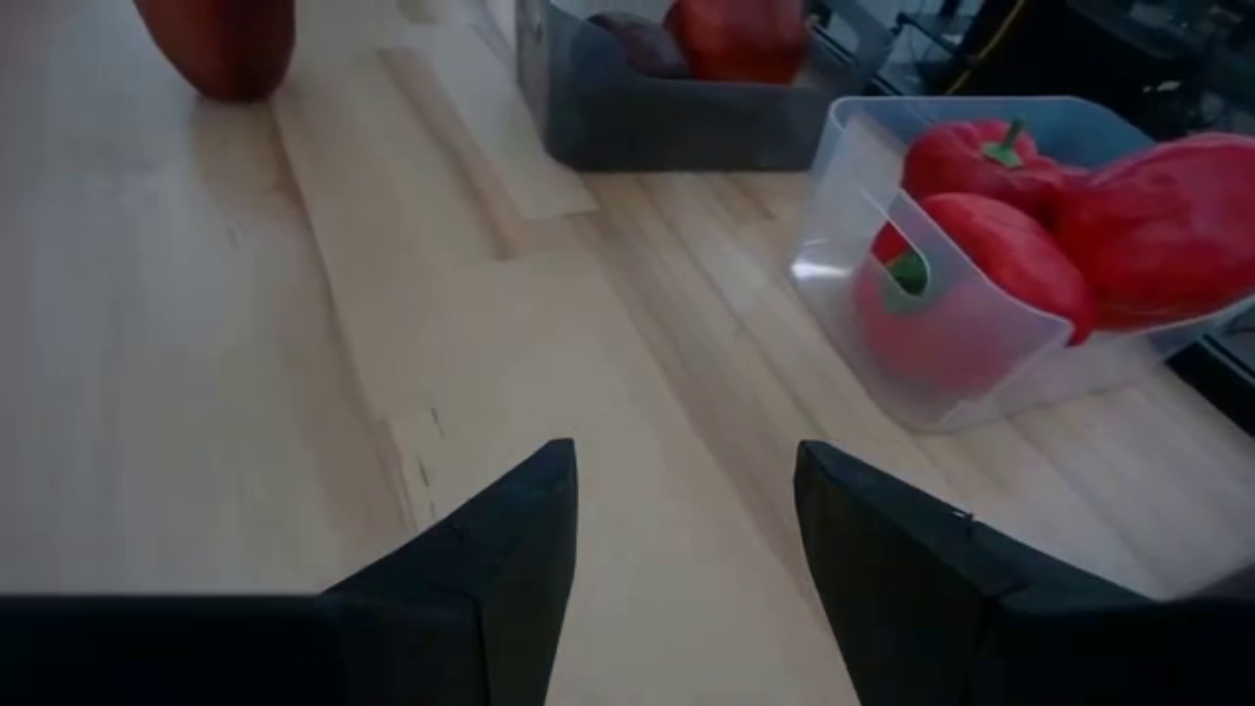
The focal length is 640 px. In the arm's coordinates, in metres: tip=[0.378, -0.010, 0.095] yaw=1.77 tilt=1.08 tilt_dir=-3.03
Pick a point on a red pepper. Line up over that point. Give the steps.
Red pepper: at (1157, 218)
Going straight down, the gripper lands at: (609, 656)
Gap right in the image ~ 0.202 m
Gap up in the image ~ 0.147 m
Image right, in the arm's axes = (cos(yaw), sin(yaw)) = (cos(1.77), sin(1.77)) = (-0.198, 0.980)
Image up, in the arm's axes = (-sin(yaw), cos(yaw)) = (-0.980, -0.198)
Move = gap right * image right + gap up * image up = 0.202 * (-0.198, 0.980) + 0.147 * (-0.980, -0.198) = (-0.184, 0.169) m
Goal = tip + move = (0.378, -0.010) + (-0.184, 0.169) = (0.194, 0.159) m
Length of the move = sqrt((-0.184)**2 + 0.169**2) = 0.250 m
Lined up already (within 0.02 m)? 0.250 >= 0.02, so no
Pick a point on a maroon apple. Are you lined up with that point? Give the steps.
Maroon apple: at (224, 40)
Going straight down, the gripper lands at: (609, 656)
Gap right in the image ~ -0.193 m
Gap up in the image ~ 0.244 m
Image right, in the arm's axes = (cos(yaw), sin(yaw)) = (cos(1.77), sin(1.77)) = (-0.198, 0.980)
Image up, in the arm's axes = (-sin(yaw), cos(yaw)) = (-0.980, -0.198)
Move = gap right * image right + gap up * image up = -0.193 * (-0.198, 0.980) + 0.244 * (-0.980, -0.198) = (-0.201, -0.237) m
Goal = tip + move = (0.378, -0.010) + (-0.201, -0.237) = (0.177, -0.247) m
Length of the move = sqrt((-0.201)**2 + (-0.237)**2) = 0.311 m
Lined up (within 0.02 m)? 0.311 >= 0.02, so no
